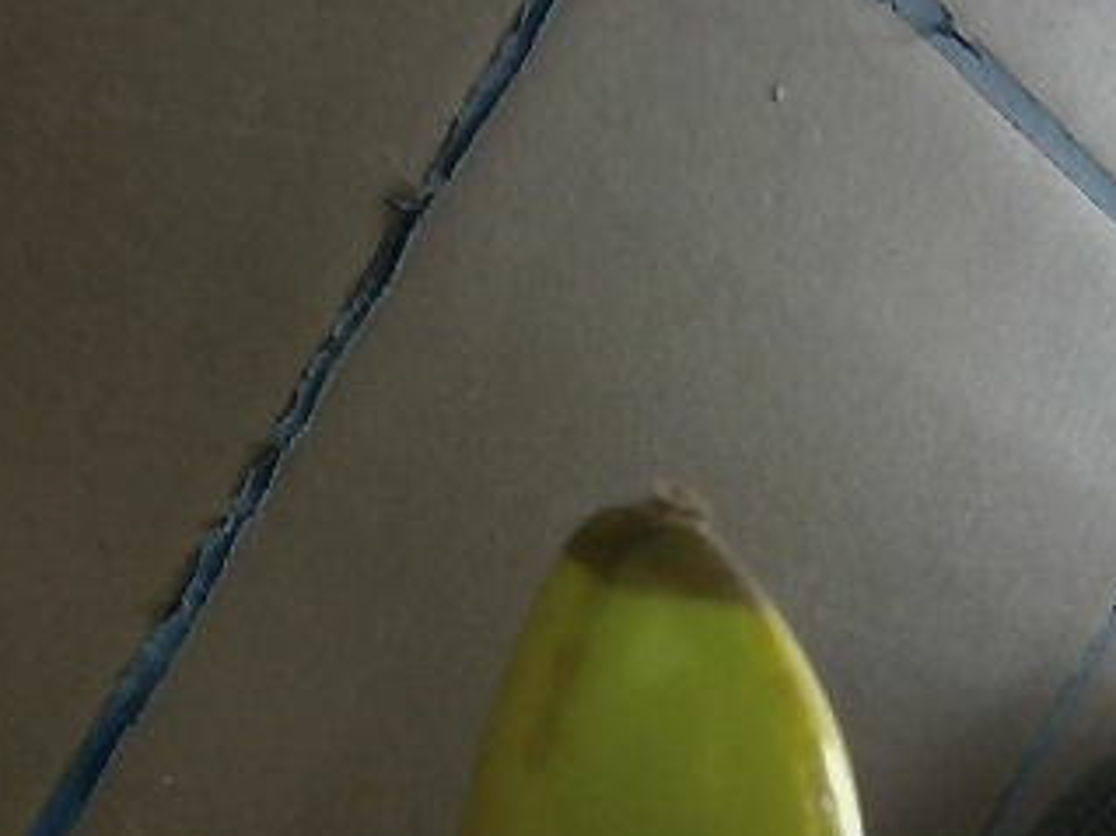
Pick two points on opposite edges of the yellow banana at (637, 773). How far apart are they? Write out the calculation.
Actual size ≈ 4.5 cm
Endpoints: (477, 773), (848, 773)
Apparent size = 848 - 477 = 371 px
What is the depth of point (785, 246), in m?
0.431
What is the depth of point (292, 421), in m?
0.356
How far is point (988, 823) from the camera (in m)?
0.614
